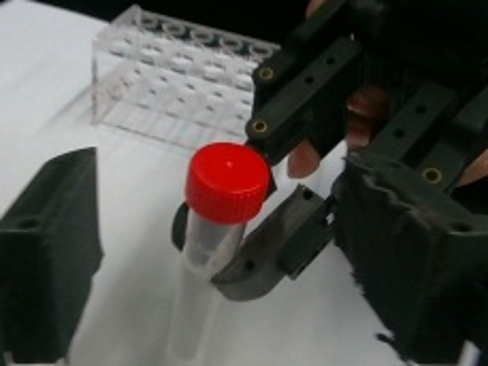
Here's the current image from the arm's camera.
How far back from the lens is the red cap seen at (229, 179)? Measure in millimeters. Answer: ~116 millimeters
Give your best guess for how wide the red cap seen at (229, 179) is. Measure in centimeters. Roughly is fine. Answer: ~2 centimeters
